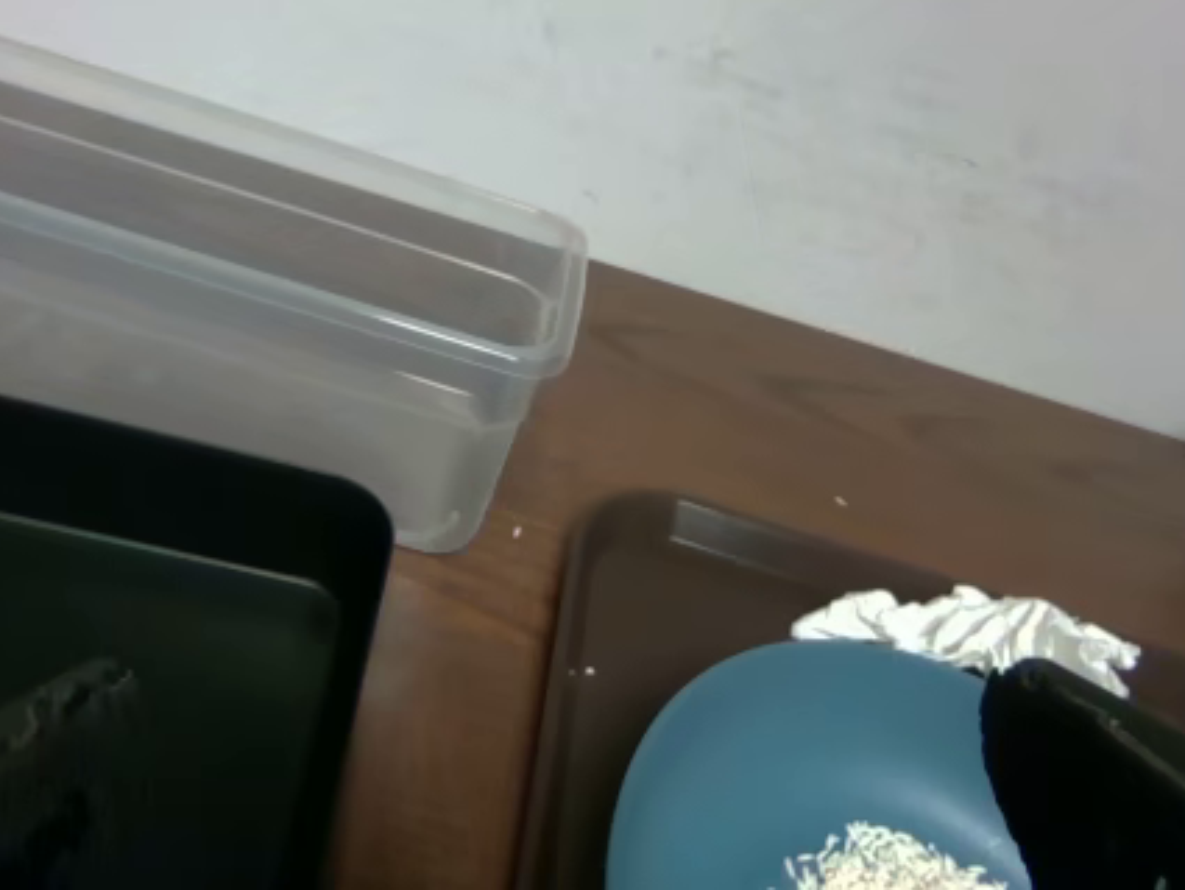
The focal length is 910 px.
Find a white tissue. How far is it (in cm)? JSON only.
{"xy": [977, 629], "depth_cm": 35.6}
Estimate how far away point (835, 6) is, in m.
0.538
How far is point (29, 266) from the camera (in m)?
0.310
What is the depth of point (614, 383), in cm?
49.8
